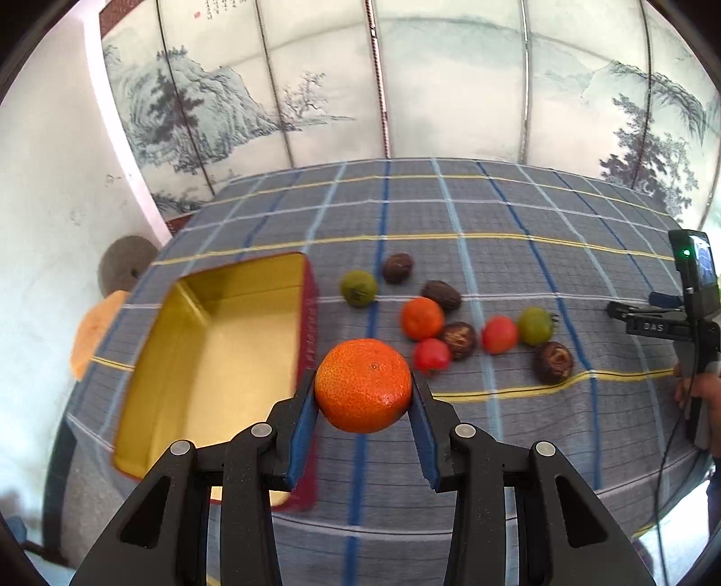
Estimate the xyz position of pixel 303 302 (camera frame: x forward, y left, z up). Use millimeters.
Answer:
(236, 50, 2)

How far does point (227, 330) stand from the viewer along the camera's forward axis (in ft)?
0.93

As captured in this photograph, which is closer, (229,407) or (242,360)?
(229,407)

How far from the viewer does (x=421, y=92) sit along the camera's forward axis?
2.229 ft

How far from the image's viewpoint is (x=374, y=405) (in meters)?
0.10

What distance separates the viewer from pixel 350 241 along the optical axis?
0.36 meters

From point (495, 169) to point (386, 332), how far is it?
0.49m

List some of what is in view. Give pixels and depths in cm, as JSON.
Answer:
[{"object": "painted folding screen", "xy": [406, 81], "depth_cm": 66.0}, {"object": "large orange tangerine", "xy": [363, 386], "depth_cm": 9.9}]

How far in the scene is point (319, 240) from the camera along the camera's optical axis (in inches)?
14.81

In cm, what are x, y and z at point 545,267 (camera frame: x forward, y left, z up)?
(28.8, -23.0, 4.7)

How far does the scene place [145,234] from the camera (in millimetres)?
1339

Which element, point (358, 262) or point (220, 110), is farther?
point (220, 110)

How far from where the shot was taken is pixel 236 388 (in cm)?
23.3

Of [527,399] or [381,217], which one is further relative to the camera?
[381,217]

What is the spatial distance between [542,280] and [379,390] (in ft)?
0.91

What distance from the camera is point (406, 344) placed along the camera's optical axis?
0.25 m

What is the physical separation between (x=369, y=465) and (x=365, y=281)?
165 mm

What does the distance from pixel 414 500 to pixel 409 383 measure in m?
0.11
